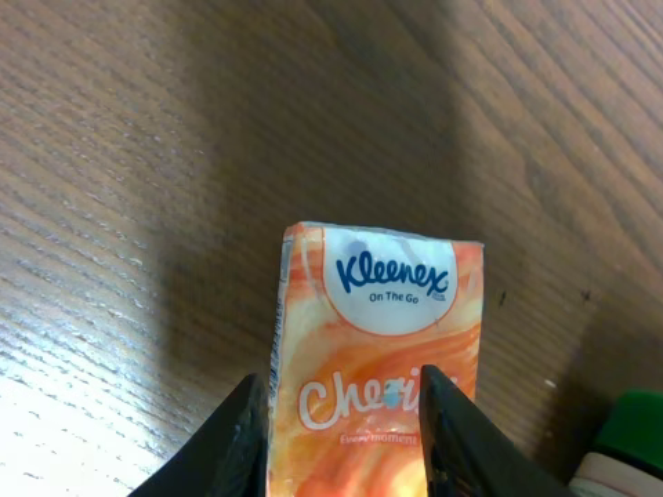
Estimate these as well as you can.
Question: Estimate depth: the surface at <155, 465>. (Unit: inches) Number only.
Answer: 4.7

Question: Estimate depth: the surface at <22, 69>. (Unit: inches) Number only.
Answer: 4.3

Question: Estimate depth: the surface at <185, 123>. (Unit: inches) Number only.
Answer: 4.8

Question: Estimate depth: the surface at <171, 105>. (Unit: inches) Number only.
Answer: 4.8

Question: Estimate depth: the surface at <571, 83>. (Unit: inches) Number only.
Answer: 6.5

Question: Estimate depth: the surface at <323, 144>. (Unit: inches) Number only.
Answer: 5.3

